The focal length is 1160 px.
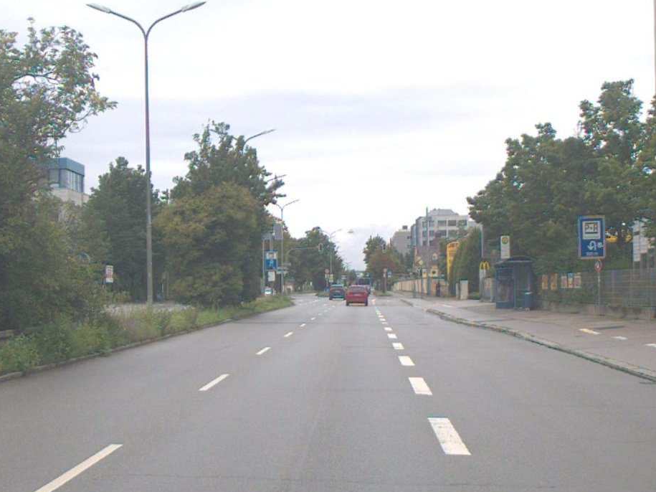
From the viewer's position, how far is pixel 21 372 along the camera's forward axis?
1865 centimetres

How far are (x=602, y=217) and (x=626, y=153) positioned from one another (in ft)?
10.6

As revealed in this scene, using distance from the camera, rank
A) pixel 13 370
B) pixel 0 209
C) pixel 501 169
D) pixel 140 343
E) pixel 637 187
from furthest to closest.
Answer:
1. pixel 501 169
2. pixel 637 187
3. pixel 140 343
4. pixel 0 209
5. pixel 13 370

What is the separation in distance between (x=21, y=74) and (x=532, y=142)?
40.6 metres

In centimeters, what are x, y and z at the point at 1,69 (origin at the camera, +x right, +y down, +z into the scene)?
(-559, -288, 1959)

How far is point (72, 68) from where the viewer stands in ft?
64.8

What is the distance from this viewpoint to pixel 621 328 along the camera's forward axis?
35669 mm

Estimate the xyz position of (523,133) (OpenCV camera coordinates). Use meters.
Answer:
(9.60, -5.25, 57.76)

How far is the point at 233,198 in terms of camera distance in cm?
5266

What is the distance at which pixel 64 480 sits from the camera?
29.0 ft

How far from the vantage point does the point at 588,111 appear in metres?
49.3

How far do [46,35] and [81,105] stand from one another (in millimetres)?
1600

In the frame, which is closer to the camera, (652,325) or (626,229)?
(652,325)

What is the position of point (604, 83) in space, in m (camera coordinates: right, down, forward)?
(11.25, -6.32, 48.29)

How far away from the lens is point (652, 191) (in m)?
39.4

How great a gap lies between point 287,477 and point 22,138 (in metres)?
11.3

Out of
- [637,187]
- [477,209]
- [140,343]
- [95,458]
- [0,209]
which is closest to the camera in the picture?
[95,458]

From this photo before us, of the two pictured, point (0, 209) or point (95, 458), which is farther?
point (0, 209)

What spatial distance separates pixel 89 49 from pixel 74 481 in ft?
41.2

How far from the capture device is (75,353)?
21722 millimetres

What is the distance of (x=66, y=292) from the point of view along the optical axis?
22.4 metres

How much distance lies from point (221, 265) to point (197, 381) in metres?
34.0

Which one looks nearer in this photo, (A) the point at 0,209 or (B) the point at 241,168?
(A) the point at 0,209
